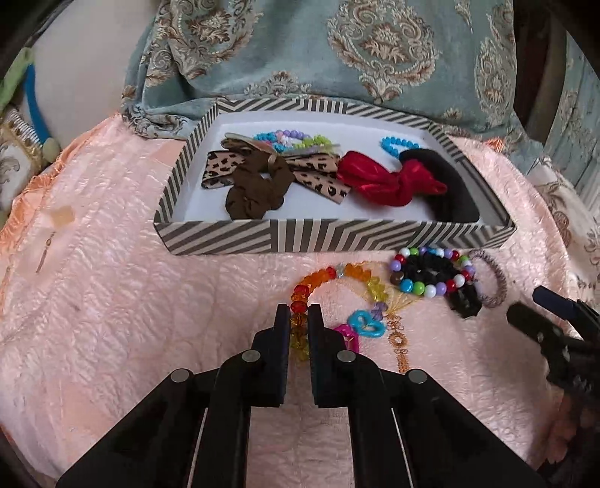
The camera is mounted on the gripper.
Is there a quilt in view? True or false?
True
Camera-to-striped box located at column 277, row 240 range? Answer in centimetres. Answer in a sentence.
Its depth is about 14.8 centimeters.
